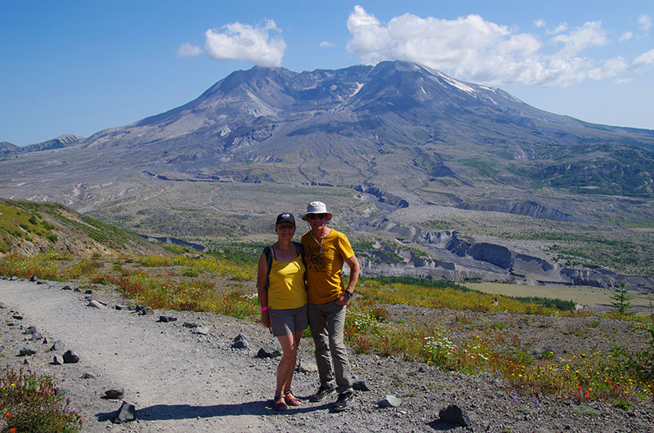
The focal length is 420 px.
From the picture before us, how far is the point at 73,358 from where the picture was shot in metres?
5.26

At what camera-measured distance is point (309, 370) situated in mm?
5496

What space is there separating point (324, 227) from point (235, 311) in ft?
15.5

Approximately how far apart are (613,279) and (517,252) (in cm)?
1307

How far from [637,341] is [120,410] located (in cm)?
1069

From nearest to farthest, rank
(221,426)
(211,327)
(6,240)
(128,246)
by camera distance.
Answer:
(221,426)
(211,327)
(6,240)
(128,246)

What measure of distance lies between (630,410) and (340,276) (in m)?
3.35

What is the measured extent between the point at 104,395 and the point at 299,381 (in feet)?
7.11

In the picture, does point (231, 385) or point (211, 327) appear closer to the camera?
point (231, 385)

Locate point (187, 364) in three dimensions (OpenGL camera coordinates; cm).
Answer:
(-184, -196, -552)

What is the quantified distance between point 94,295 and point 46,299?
91 centimetres

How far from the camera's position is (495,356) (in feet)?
21.9

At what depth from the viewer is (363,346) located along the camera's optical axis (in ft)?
21.3

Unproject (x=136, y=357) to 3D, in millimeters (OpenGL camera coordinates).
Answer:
(-2564, -1894, -5625)

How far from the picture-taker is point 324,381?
466 centimetres

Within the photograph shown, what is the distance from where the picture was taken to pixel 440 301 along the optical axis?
14.7 meters

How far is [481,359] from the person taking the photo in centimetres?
623

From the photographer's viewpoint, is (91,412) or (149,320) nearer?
(91,412)

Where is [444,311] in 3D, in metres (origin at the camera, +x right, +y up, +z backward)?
(3.51, -2.85, -12.52)

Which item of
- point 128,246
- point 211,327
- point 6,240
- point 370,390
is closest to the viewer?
point 370,390

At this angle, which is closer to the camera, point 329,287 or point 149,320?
point 329,287

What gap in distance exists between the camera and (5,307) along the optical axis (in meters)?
7.83

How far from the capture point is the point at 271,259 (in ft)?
14.6
